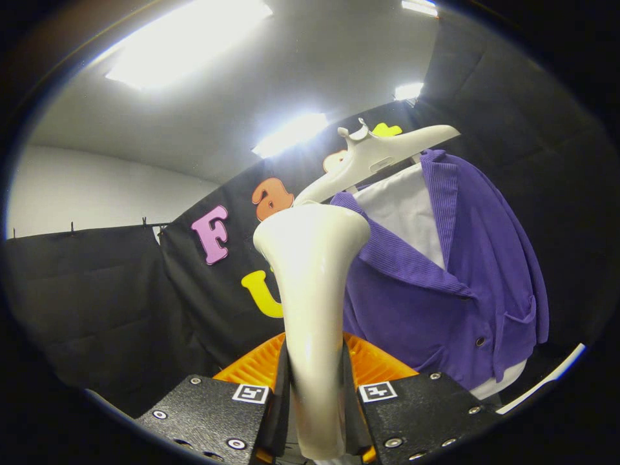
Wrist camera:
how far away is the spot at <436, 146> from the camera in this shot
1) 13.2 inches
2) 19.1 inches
1) 13.2 inches
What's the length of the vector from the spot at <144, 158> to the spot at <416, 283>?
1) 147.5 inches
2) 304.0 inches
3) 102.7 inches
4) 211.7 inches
3) 102.7 inches
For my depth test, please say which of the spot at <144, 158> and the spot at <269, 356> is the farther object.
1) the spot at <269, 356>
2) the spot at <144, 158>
2) the spot at <144, 158>
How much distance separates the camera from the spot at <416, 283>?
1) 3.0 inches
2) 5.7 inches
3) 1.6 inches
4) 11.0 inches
4) 11.0 inches
